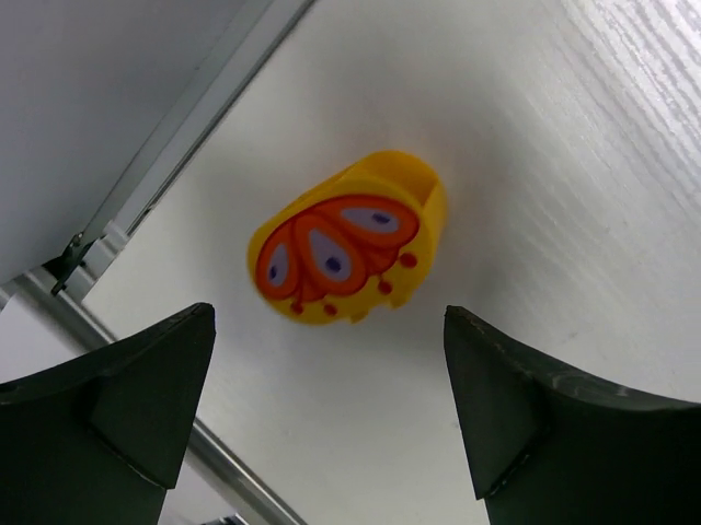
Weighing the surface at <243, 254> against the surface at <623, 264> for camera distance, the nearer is the surface at <623, 264>.
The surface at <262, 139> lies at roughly 15.3 cm from the camera.
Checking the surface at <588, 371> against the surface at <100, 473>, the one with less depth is the surface at <100, 473>.
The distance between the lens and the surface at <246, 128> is 15.3 cm.
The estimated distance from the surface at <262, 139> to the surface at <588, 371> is 14.2 cm.
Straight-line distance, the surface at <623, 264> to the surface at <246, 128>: 13.2 cm.
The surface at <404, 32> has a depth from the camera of 12.3 cm.
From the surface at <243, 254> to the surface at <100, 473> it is 10.8 cm.
